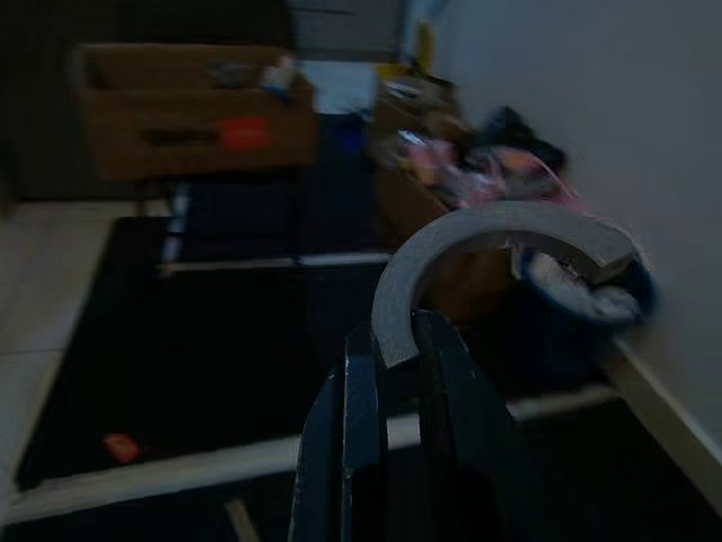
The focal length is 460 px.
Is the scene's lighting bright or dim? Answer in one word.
Dim

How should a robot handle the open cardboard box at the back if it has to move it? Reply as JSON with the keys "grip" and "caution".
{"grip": "hold it by opposite sides and lift it evenly", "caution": "keep it upright so that the things inside don't fall out"}

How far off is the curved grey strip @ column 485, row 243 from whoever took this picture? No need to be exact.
Around 11 cm.

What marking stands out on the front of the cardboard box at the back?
There is a red-orange rectangular patch on the front of the box, next to some dark markings.

